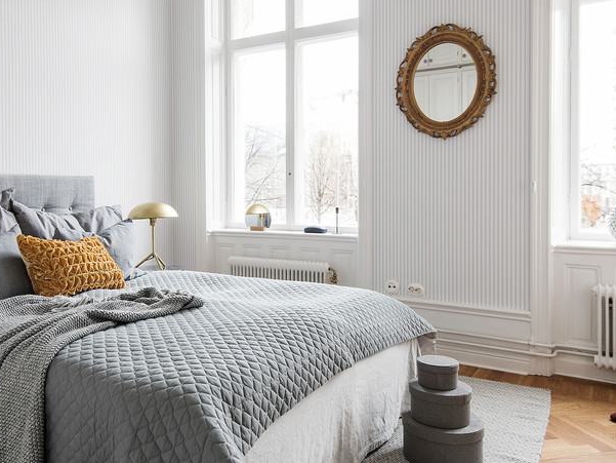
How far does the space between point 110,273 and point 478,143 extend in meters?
2.19

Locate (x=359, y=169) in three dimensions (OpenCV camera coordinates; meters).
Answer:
(0.32, -0.40, 3.85)

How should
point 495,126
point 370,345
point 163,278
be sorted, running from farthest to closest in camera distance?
point 495,126 → point 163,278 → point 370,345

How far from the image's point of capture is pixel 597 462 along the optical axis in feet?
7.89

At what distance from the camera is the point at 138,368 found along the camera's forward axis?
150 cm

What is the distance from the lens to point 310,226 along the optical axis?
422cm

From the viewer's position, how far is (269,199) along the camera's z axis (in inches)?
177

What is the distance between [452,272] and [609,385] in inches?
37.7

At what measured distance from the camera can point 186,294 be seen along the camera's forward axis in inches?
85.9

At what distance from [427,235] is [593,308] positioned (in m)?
0.94

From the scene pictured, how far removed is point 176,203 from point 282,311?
261cm

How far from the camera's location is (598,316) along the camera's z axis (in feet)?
10.9

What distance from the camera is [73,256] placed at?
8.04 feet

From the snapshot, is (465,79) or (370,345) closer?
(370,345)

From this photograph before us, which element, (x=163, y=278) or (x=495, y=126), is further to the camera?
(x=495, y=126)

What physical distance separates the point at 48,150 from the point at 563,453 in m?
3.04

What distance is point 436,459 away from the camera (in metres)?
2.21

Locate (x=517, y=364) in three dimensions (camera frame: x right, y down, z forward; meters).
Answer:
(1.15, 0.74, 3.50)

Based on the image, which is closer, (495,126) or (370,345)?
(370,345)

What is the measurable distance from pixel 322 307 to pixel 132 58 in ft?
8.89

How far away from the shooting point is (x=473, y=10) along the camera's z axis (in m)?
3.47

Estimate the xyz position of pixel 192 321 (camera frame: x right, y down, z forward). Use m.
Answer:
(-0.39, 0.30, 1.95)

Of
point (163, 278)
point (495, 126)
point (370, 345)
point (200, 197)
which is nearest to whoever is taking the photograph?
point (370, 345)
